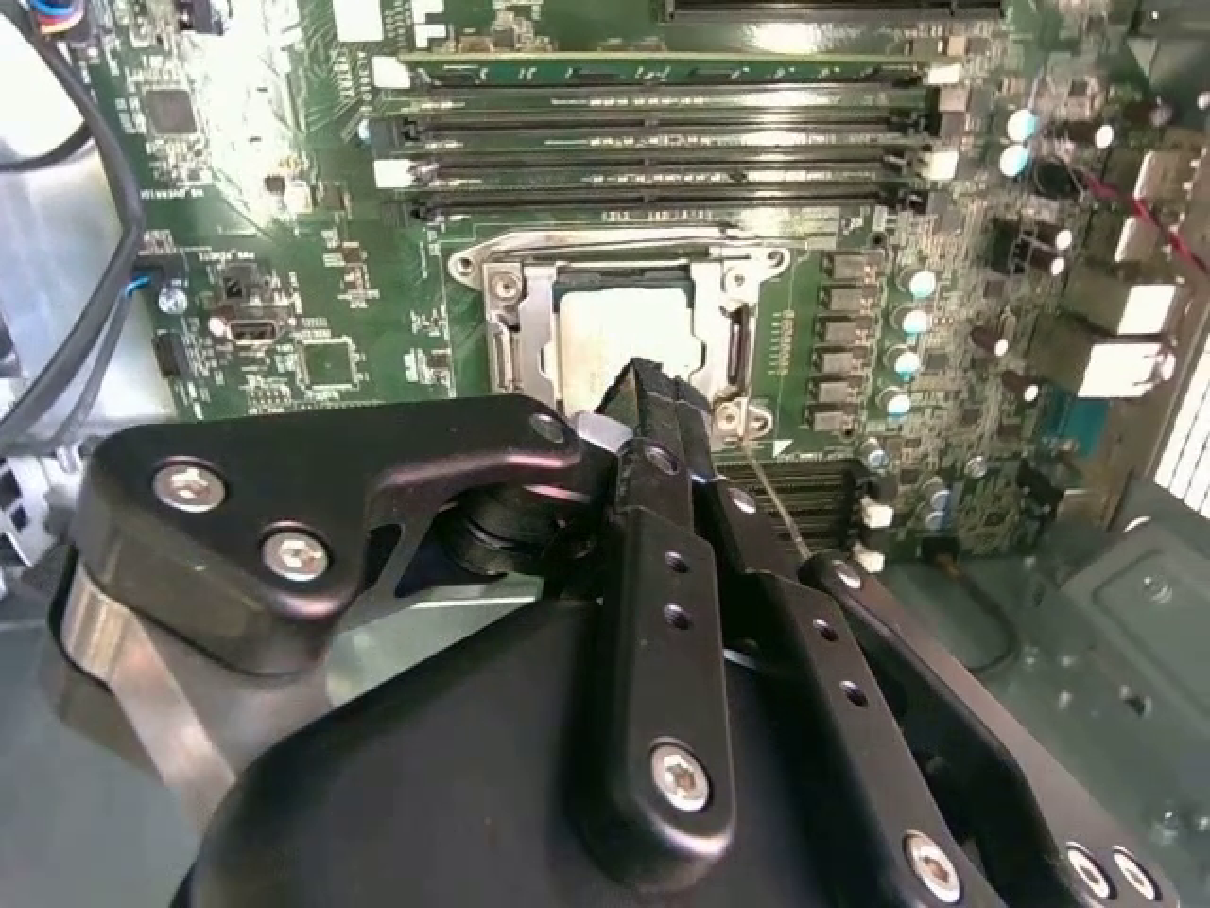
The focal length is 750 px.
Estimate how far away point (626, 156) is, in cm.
21.0
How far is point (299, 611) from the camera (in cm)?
6.5
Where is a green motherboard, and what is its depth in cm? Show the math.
Location: (759, 197)
Opposite edges: (171, 278), (1061, 278)
Apparent span = 1061 - 171 = 890 px
Real span: about 27.5 cm
Depth = focal length * real span / apparent span = 750 * 27.5 / 890 = 23.2 cm
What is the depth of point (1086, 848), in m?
0.080
